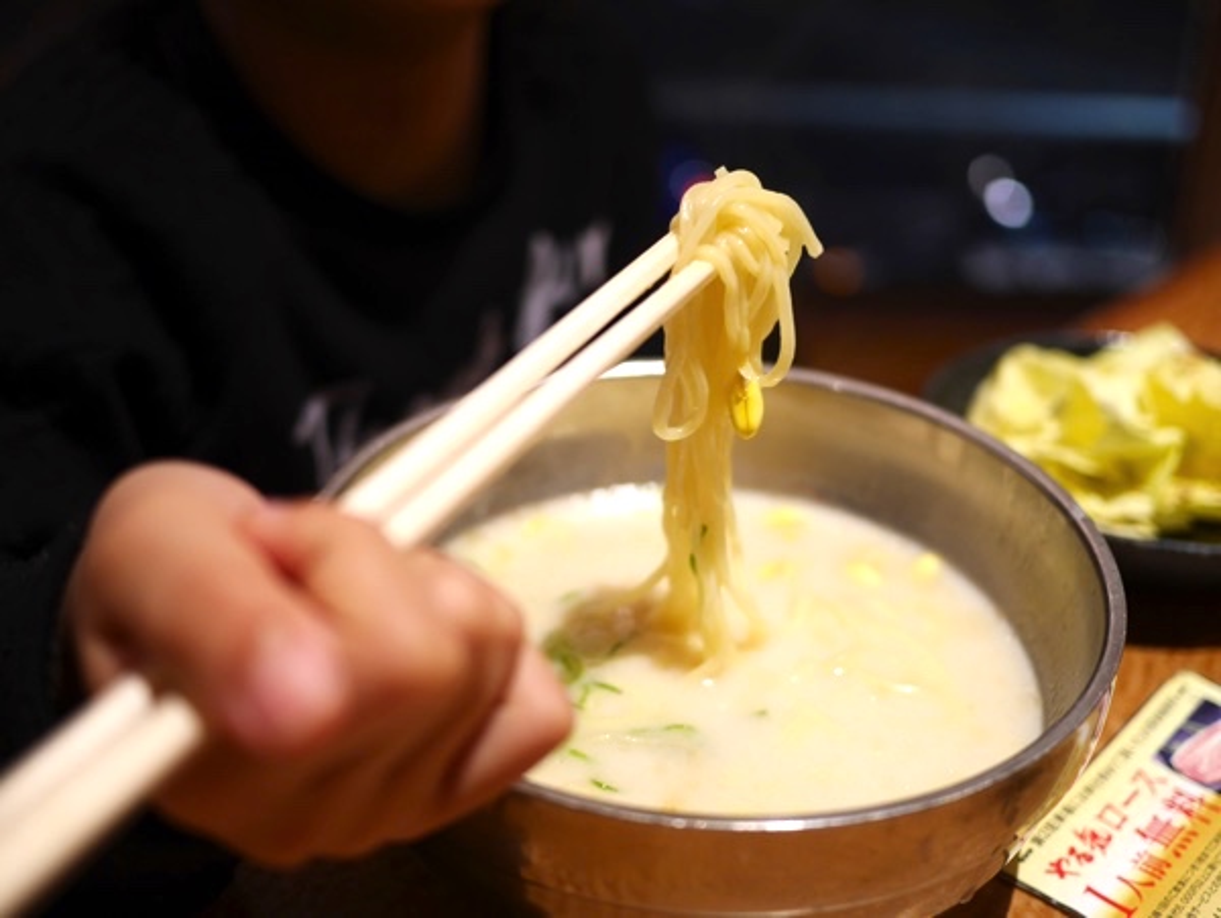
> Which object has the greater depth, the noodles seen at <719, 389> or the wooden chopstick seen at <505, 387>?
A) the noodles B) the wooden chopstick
A)
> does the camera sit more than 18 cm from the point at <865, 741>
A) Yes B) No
A)
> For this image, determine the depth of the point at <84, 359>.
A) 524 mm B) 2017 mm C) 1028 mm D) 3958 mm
A)
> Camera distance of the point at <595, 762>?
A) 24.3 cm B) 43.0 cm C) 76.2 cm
B)
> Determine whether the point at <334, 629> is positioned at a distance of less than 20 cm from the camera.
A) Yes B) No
B)
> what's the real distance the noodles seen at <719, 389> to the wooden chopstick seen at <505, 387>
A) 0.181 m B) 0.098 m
B)
